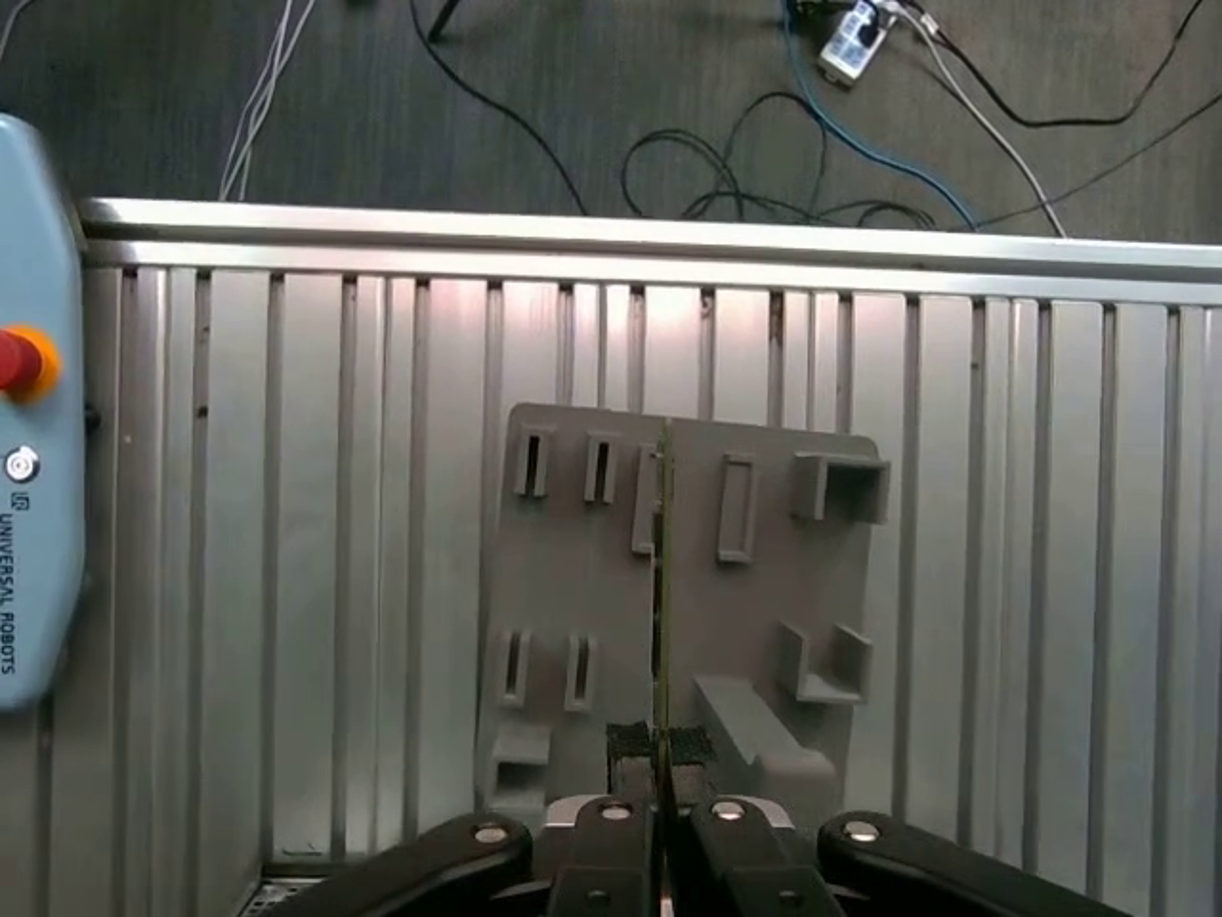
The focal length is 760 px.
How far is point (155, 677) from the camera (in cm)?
40.9
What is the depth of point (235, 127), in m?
1.229
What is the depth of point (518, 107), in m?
1.246
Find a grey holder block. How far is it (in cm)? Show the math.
Position in the image: (837, 679)
Edges: (779, 663), (869, 663)
Size in the image = 869 - 779 = 90 px
Physical size ≈ 4.6 cm
Depth = focal length · physical size / size in the image = 760 · 4.6 / 90 = 38.8 cm
